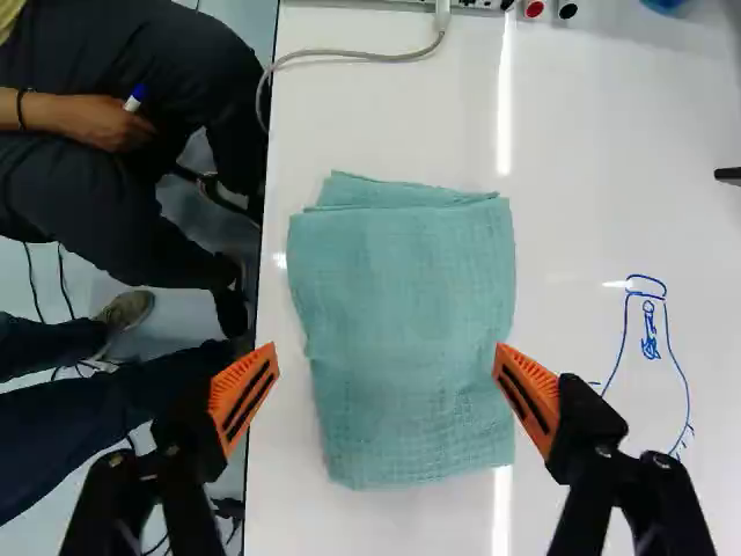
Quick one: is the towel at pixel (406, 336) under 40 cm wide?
yep
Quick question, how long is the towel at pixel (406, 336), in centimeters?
~24.3 cm
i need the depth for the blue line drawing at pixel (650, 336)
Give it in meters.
~0.251 m
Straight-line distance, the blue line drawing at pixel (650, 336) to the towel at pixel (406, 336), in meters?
~0.228 m
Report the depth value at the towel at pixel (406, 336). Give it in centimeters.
~22.3 cm
